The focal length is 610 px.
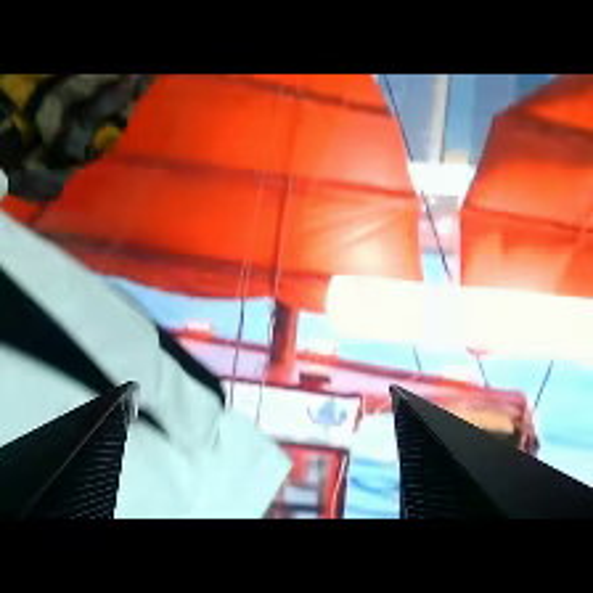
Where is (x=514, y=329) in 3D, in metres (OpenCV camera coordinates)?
(0.216, 0.000, 0.509)

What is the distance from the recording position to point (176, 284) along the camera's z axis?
56.4cm

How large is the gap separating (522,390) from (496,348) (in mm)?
40

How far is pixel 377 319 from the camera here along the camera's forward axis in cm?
52.7

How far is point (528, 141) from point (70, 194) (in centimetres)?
44.2

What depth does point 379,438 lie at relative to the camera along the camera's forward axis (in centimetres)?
49.4

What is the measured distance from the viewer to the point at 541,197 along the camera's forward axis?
537 millimetres

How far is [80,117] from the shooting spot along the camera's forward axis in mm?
615

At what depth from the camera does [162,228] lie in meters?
0.586

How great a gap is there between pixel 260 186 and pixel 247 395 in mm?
205

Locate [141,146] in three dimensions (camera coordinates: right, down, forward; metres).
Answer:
(-0.118, -0.186, 0.620)

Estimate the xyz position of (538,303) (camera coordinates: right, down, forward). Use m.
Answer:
(0.237, -0.022, 0.512)

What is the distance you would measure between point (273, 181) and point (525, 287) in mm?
246

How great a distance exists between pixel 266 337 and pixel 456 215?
0.203 metres

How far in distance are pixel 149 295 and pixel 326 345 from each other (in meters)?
0.171

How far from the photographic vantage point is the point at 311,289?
544mm

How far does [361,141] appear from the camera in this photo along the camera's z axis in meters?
0.583

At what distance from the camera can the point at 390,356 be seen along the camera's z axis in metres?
0.517
